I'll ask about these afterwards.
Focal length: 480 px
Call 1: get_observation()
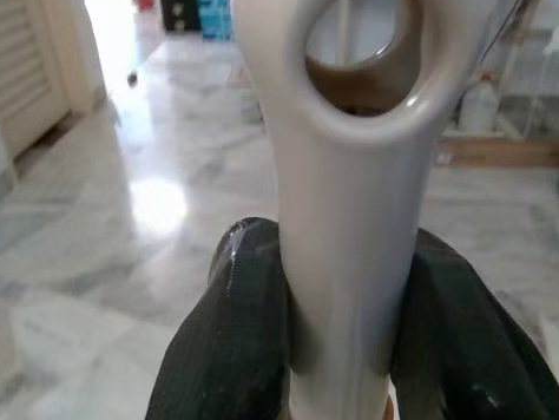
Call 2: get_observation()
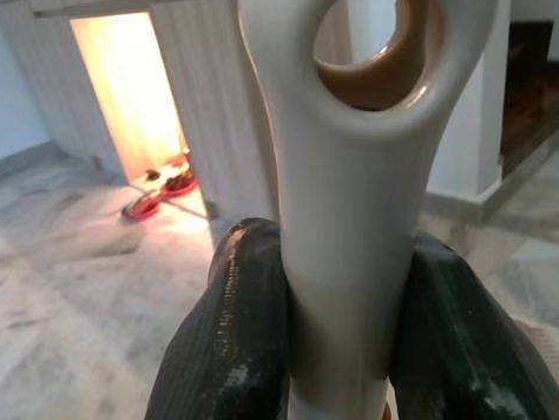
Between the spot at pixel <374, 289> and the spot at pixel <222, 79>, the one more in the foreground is the spot at pixel <374, 289>.
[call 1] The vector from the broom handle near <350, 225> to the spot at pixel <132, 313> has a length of 1132 mm.
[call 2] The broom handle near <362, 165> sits 60 mm from the camera.
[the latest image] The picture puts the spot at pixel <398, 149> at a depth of 60 mm.
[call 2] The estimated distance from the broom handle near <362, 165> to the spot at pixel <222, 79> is 1254 mm.
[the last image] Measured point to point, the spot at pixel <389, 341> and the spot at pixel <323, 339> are 13 mm apart.
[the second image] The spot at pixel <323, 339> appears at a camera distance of 77 mm.
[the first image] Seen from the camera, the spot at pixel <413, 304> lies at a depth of 78 mm.
